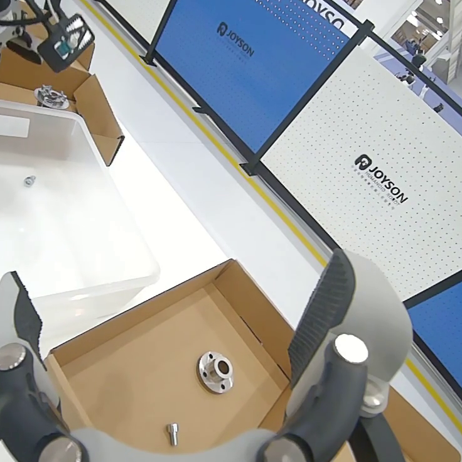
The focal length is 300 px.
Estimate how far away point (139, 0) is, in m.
1.603
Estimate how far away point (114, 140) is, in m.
0.547
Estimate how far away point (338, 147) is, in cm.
122.0
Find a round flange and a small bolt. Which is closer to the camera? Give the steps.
Round flange: pixel (214, 371), depth ≈ 37.4 cm
Small bolt: pixel (173, 434), depth ≈ 31.1 cm
Comparison: 31.1 < 37.4
Closer to the camera: small bolt
